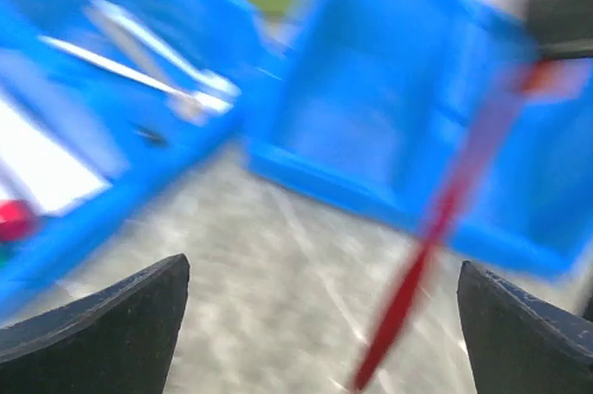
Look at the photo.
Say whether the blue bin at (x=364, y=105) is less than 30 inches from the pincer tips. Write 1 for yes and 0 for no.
1
